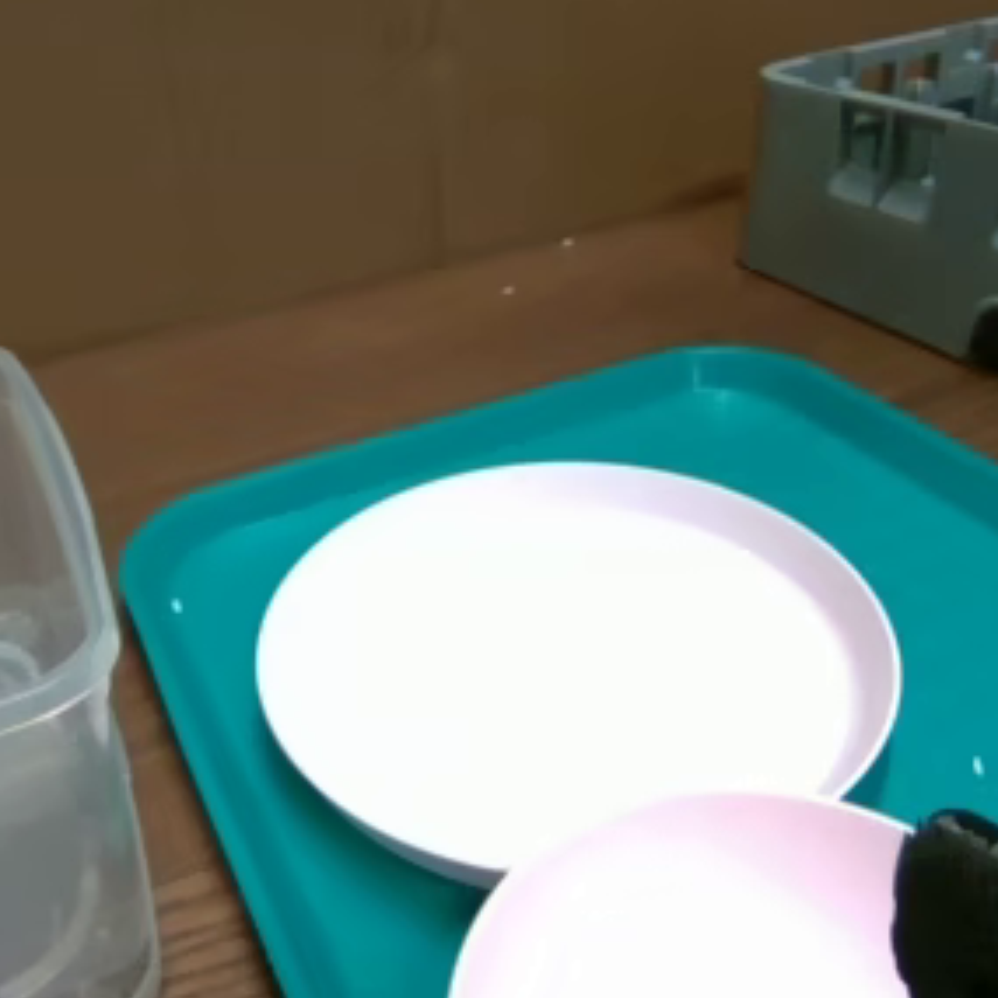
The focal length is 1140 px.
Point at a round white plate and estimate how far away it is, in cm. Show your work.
Location: (572, 642)
Edge pixels: (276, 729), (859, 581)
Size in pixels = √((859 − 276)² + (729 − 581)²) = 601 px
Actual size ≈ 18.3 cm
Depth = focal length × actual size / size in pixels = 1140 × 18.3 / 601 = 34.7 cm
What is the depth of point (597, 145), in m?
0.672
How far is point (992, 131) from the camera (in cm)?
47.0
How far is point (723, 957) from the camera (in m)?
0.240
